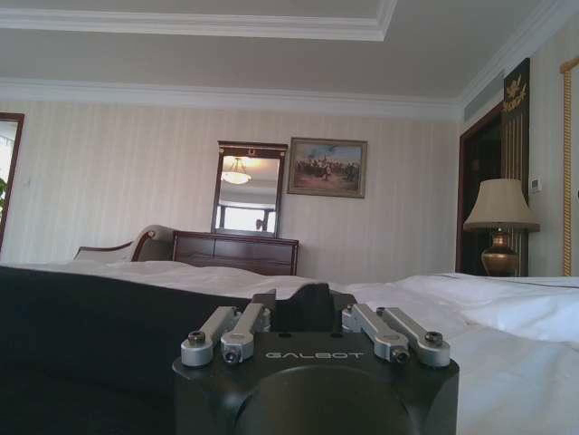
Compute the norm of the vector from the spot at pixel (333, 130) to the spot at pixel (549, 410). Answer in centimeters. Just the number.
369.6
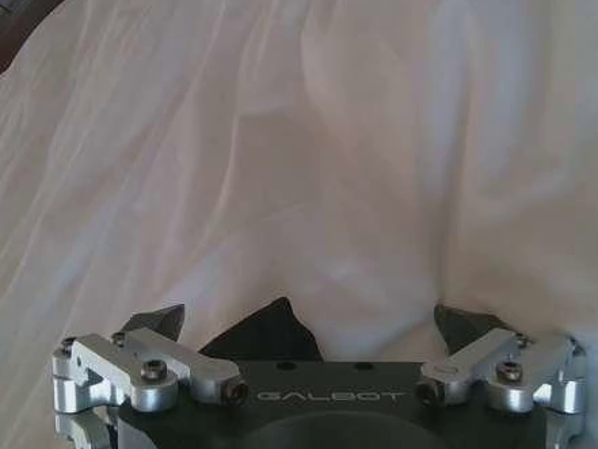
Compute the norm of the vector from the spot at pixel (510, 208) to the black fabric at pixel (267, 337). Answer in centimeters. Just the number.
10.1
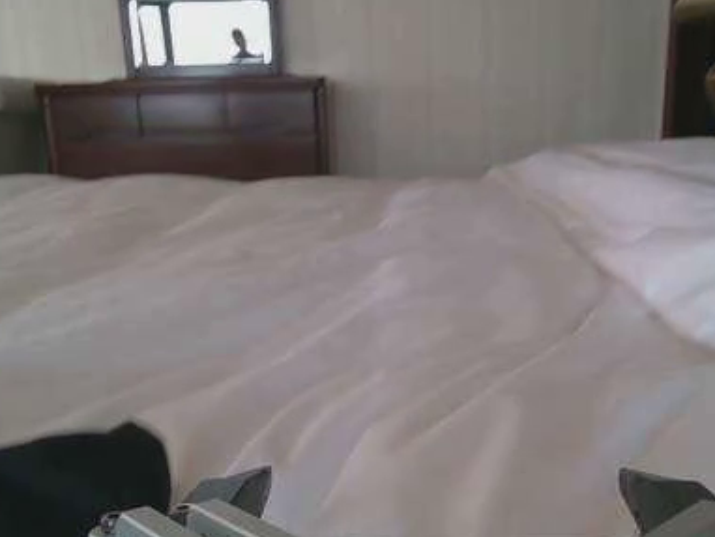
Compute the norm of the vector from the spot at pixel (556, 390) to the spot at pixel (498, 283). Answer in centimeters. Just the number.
25.9
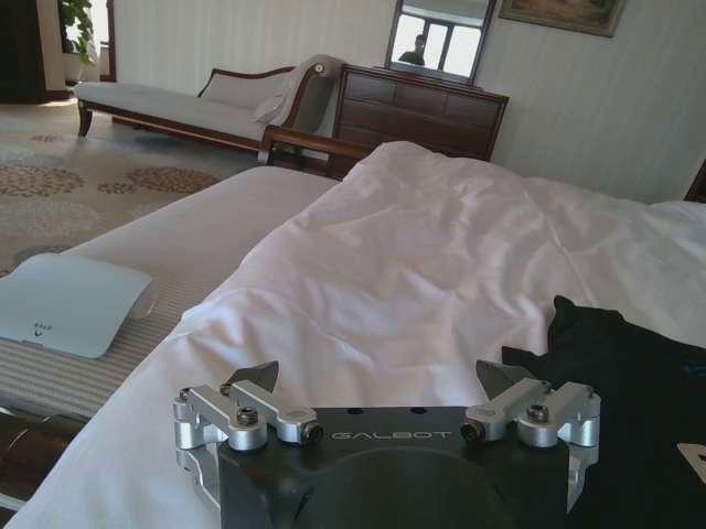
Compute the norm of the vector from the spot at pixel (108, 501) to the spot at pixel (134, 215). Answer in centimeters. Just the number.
216.6
